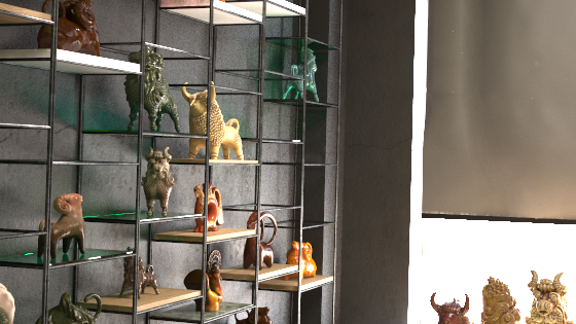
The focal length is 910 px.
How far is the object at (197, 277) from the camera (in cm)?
412.0
